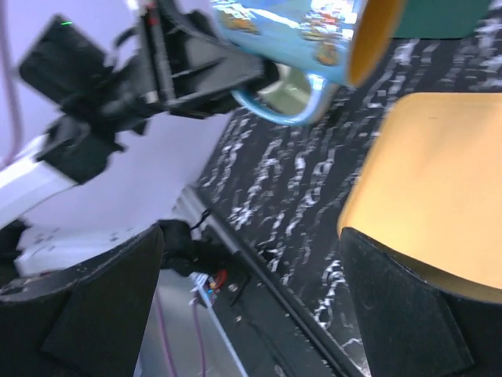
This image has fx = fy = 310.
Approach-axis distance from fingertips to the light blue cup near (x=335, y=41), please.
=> The forward distance from the fingertips along the gripper's pointing direction to the light blue cup near (x=335, y=41) is 4.1 inches.
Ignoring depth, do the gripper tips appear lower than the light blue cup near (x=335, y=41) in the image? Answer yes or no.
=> Yes.
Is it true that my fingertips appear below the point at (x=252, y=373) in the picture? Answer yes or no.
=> No.
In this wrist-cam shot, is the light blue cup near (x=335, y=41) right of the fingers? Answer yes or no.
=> yes
